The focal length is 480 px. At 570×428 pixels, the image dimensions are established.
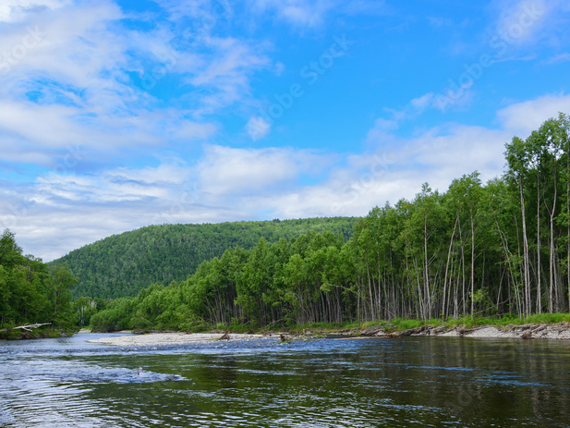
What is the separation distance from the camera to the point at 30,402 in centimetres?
1720

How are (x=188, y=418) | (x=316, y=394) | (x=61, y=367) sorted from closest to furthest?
(x=188, y=418), (x=316, y=394), (x=61, y=367)

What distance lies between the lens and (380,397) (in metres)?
17.6

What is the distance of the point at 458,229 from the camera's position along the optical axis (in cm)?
6952

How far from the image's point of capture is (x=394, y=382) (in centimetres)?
2125

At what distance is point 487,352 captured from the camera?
1323 inches

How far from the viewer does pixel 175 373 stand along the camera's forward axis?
26.1 m

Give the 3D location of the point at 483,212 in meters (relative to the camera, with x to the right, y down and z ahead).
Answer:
(26.22, -0.09, 67.08)

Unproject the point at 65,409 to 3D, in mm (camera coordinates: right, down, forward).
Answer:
(-7741, 6900, 15788)

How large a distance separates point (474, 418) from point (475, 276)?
68.0 m

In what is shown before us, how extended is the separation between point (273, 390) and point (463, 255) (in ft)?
173

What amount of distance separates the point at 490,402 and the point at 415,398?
7.71 feet

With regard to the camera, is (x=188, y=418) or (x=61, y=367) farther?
(x=61, y=367)

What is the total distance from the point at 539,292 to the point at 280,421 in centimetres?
5059

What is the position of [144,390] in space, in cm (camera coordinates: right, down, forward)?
(-615, 772, 1999)

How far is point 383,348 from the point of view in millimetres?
41768

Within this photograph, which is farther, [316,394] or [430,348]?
[430,348]

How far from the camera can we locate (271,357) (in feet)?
122

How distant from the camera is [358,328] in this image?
262 feet

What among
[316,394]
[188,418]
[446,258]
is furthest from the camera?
[446,258]

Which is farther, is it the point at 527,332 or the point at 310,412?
the point at 527,332

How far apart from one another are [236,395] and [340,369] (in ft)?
31.5

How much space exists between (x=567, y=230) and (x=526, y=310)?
10.2 metres
